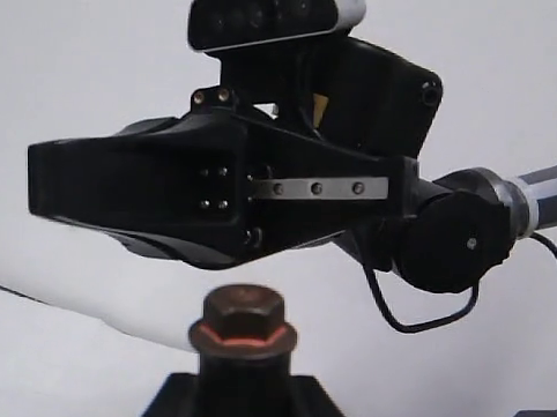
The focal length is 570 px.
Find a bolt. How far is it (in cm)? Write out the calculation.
Position in the image: (237, 311)
Edge pixels: (203, 312), (284, 312)
Apparent size = 284 - 203 = 81 px
True size ~ 1.5 cm
Depth = focal length * true size / apparent size = 570 * 1.5 / 81 = 10.6 cm
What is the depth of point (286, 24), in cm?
21.7
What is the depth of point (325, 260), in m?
0.686
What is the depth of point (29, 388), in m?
0.573
